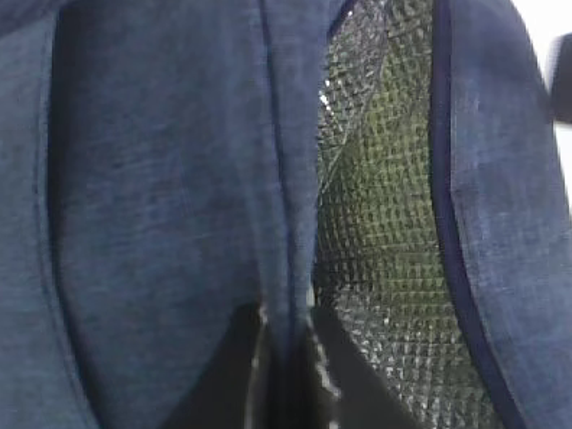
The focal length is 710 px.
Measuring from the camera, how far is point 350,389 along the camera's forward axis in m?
0.09

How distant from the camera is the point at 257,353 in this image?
99 mm

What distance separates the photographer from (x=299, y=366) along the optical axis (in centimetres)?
10.2

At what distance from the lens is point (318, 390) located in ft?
0.30
